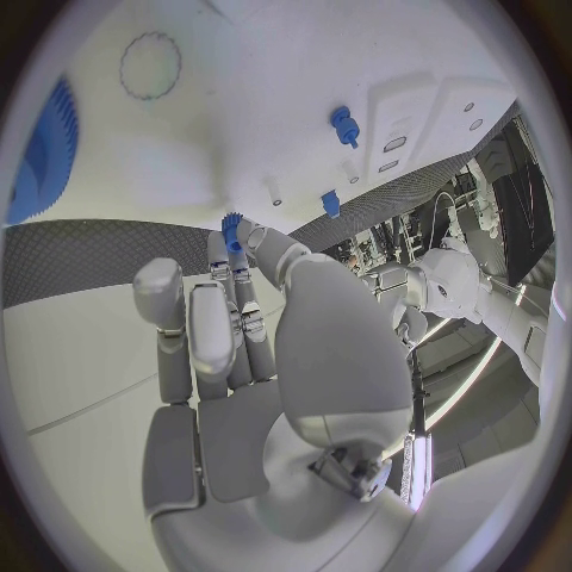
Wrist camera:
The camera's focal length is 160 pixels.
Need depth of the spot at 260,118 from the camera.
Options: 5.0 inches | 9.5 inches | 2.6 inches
2.6 inches
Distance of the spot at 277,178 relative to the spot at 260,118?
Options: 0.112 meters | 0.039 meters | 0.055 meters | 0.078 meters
0.055 meters
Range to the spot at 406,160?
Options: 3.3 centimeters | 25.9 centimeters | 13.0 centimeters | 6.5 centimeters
13.0 centimeters
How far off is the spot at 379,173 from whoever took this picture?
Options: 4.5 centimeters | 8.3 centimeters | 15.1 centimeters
15.1 centimeters
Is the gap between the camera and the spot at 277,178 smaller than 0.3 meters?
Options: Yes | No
Yes
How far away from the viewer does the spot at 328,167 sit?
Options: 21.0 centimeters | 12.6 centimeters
12.6 centimeters
